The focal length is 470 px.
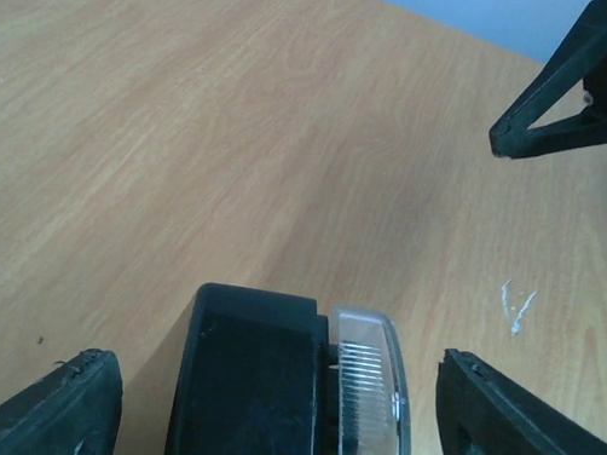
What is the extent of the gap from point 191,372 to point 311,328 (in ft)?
0.078

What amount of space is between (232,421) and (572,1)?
2.114 feet

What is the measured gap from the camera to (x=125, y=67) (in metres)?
0.423

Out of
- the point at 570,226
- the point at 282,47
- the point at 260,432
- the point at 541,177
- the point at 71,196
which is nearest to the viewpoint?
the point at 260,432

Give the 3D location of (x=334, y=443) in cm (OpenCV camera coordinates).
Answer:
(0.5, 3.7, 8.2)

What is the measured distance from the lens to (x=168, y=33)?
467mm

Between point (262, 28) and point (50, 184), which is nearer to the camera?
point (50, 184)

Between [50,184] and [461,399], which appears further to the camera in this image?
[50,184]

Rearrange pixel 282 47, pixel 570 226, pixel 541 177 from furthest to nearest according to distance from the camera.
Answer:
pixel 282 47
pixel 541 177
pixel 570 226

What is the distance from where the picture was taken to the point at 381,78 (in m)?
0.494

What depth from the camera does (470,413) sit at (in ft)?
0.267

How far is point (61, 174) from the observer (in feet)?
1.109

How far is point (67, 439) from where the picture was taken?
72 millimetres

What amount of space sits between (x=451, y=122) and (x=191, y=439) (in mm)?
449

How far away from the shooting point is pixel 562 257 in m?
0.394

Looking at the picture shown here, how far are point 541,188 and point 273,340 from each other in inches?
16.52

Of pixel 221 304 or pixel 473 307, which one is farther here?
pixel 473 307

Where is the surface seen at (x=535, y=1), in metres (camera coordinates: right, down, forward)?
(0.276, -0.269, 0.567)

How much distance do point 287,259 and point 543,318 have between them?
191 millimetres

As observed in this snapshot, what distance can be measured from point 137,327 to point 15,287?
0.080 meters

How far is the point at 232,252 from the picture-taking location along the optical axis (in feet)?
1.085

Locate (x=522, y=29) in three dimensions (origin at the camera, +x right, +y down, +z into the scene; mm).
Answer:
(273, -246, 592)

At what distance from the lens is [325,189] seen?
38.5 cm
